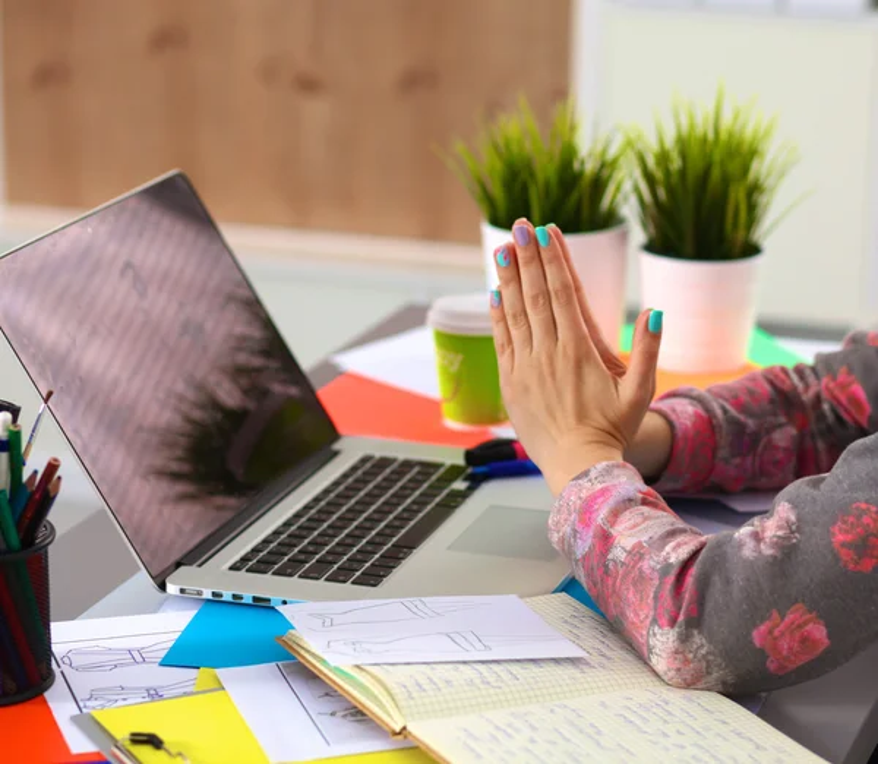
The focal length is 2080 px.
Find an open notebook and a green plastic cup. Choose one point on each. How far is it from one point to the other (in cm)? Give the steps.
Open notebook: at (558, 704), depth: about 113.9 cm
Green plastic cup: at (466, 362), depth: about 164.1 cm
Gap across the image: about 19.7 cm
Depth gap = 164.1 - 113.9 = 50.2 cm
Distance = sqrt(gap across the image^2 + depth gap^2) = sqrt(19.7^2 + 50.2^2) = 53.9 cm
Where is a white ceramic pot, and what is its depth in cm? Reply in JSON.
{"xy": [588, 268], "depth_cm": 173.3}
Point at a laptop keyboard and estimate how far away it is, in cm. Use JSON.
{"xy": [362, 521], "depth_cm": 138.3}
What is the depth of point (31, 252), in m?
1.307
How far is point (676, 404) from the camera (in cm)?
150.9
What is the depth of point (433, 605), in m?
1.244
